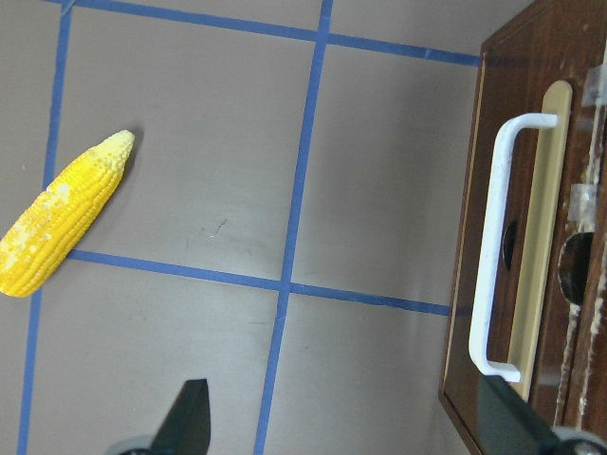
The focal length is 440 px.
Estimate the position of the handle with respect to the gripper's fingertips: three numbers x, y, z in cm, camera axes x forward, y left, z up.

11.9, -9.6, -1.8

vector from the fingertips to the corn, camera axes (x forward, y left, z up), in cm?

22.5, 23.2, 6.4

